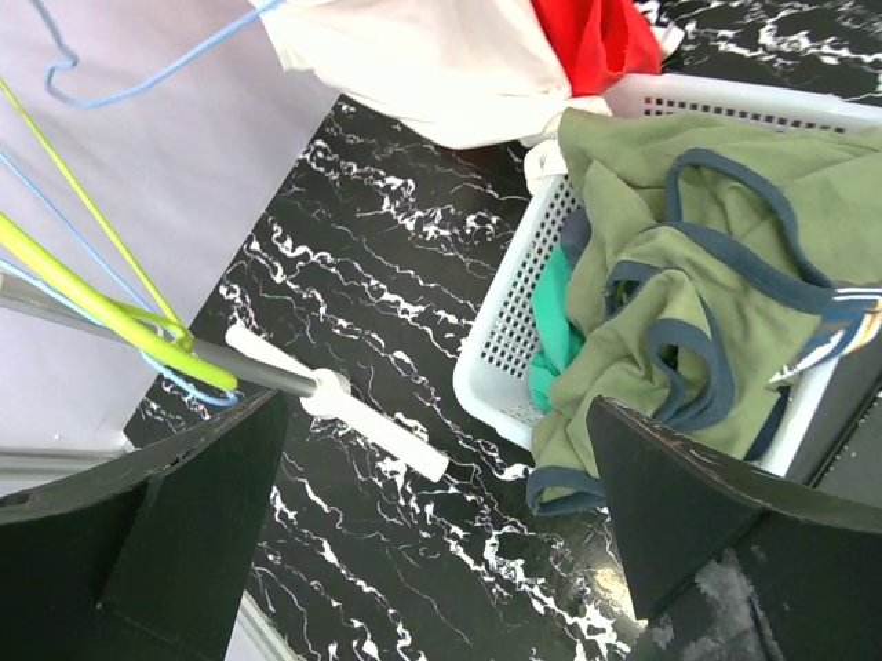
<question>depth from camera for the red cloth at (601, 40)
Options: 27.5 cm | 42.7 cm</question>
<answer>42.7 cm</answer>
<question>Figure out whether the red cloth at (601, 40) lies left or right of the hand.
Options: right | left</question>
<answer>right</answer>
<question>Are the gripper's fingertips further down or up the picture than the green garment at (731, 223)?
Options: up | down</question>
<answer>down</answer>
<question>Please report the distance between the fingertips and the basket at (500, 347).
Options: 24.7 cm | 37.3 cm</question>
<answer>37.3 cm</answer>
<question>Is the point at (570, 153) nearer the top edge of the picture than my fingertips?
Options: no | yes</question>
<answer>yes</answer>
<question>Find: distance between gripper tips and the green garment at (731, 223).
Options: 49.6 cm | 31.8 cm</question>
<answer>31.8 cm</answer>
